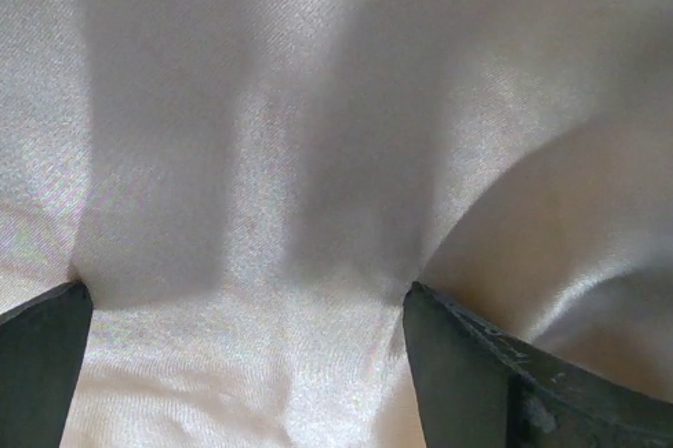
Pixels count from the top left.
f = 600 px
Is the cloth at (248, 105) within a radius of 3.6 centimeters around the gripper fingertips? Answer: no
